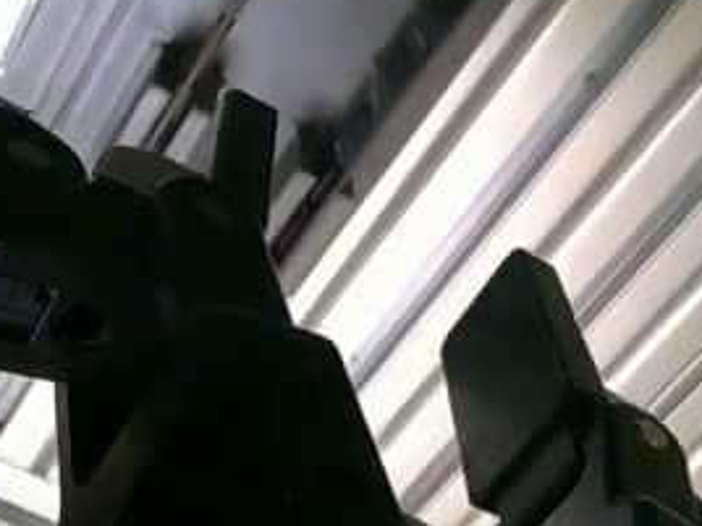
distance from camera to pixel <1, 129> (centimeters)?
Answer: About 10.6cm
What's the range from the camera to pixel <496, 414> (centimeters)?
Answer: About 13.3cm
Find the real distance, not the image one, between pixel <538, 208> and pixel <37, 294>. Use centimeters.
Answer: About 18.2cm
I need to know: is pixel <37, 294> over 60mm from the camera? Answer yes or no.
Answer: Yes
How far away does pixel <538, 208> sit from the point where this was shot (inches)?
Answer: About 10.3in
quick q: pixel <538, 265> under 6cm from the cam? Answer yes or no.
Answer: No
